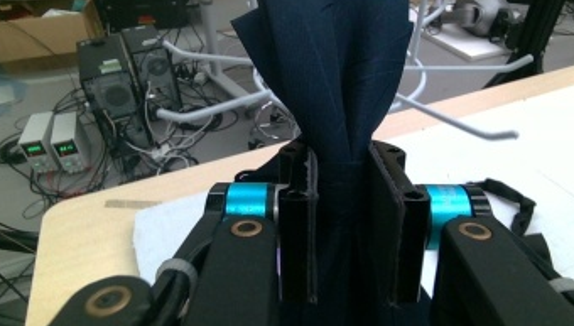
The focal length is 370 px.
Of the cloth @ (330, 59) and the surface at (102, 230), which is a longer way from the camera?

the surface at (102, 230)

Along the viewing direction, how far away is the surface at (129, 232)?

411 mm

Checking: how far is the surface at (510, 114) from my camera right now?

535 mm

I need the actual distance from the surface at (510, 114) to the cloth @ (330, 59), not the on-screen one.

566 mm

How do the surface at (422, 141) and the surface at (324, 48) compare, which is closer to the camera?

the surface at (324, 48)

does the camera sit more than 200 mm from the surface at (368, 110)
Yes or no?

no

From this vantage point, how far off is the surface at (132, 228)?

415 mm

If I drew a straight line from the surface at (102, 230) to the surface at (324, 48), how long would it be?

411 mm

